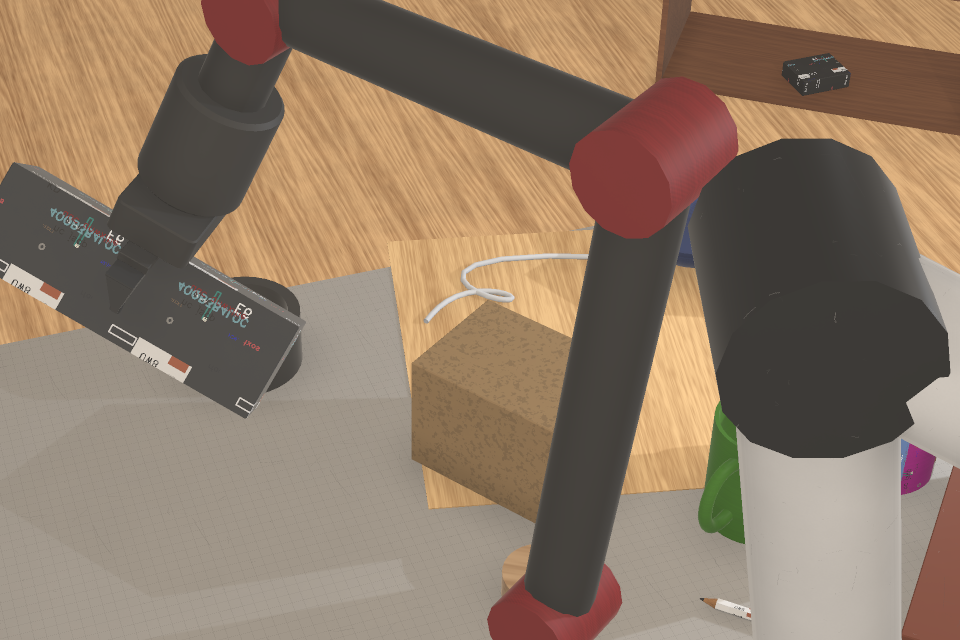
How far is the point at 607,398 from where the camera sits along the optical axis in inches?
37.91

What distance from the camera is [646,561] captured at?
51.47 inches

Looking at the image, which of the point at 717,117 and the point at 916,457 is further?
the point at 916,457

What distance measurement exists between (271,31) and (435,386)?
1.211 feet

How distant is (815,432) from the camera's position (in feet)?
2.314

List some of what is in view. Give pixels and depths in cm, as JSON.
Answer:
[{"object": "box", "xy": [490, 405], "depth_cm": 129.5}]

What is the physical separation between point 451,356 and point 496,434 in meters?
0.069

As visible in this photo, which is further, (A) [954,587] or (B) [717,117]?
(A) [954,587]

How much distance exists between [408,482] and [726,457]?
24.5 cm

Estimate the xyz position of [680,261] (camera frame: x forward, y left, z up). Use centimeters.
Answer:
(155.9, -17.3, 5.1)

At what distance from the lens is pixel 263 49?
104.7 cm

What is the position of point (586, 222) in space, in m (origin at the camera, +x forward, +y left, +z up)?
(2.783, -0.164, 0.151)

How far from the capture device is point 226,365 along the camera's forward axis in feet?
3.870

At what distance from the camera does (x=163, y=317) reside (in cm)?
117.7

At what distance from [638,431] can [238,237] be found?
1419mm

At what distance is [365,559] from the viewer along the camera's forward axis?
1303mm

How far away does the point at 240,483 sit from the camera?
1362mm

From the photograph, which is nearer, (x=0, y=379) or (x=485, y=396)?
(x=485, y=396)
